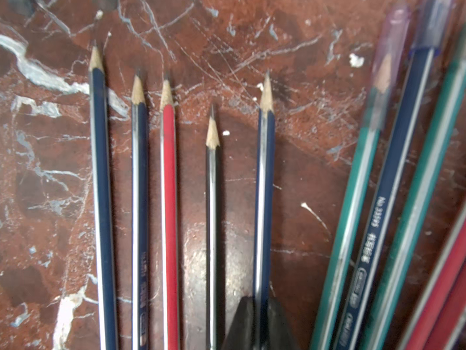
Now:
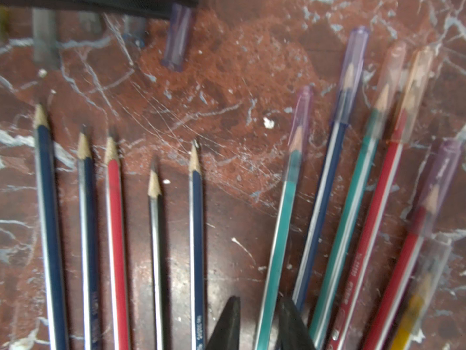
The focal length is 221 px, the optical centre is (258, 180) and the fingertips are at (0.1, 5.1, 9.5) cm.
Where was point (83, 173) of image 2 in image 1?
[137, 119]
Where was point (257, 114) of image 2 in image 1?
[342, 50]
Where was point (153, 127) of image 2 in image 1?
[213, 70]
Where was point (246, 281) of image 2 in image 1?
[317, 257]
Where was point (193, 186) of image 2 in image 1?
[267, 128]
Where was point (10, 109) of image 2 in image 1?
[68, 55]
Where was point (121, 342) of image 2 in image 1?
[169, 309]
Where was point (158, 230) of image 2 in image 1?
[215, 187]
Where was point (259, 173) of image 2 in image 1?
[341, 123]
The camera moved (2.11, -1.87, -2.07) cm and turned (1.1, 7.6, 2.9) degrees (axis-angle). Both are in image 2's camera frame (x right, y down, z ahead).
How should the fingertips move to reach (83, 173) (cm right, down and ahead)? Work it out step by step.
In image 1: (137, 119)
Lens distortion: small
Without the rotation = (137, 119) rotated by (-1.1, -7.6, -2.9) degrees = (93, 126)
Shift in y = 126 - 173 = -47 px
Pixels from centre = 126 - 180 = -54 px
Depth = (focal length × move down - pixels from centre × move ahead) / shift = (221 × (-1.87) - (-54) × (-2.07)) / (-47) = (-413.27 - 111.78) / (-47) = -525.05 / (-47) = 11.2 cm
Right of the camera = (x - centre x) × depth / focal length = (83 - 258) × 11.2 / 221 = -8.9 cm
Down from the camera = (y - centre y) × depth / focal length = (173 - 180) × 11.2 / 221 = -0.4 cm
From the fingertips = (right, down, depth) - fingertips = (-8.9, -0.4, 11.2) - (0.1, 5.1, 9.5) = (-9.0, -5.5, 1.7) cm
Between the fingers? no
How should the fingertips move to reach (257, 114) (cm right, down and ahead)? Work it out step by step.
In image 1: (342, 50)
Lens distortion: small
Without the rotation = (342, 50) rotated by (-1.1, -7.6, -2.9) degrees = (303, 57)
Shift in y = 57 - 114 = -57 px
Pixels from centre = 57 - 180 = -123 px
Depth = (focal length × move down - pixels from centre × move ahead) / shift = (221 × (-1.87) - (-123) × (-2.07)) / (-57) = (-413.27 - 254.61) / (-57) = -667.88 / (-57) = 11.7 cm
Right of the camera ≈ 0.0 cm
Down from the camera ≈ -3.2 cm
From the fingertips = (right, down, depth) - fingertips = (0.0, -3.2, 11.7) - (0.1, 5.1, 9.5) = (-0.1, -8.3, 2.2) cm
Between the fingers? no
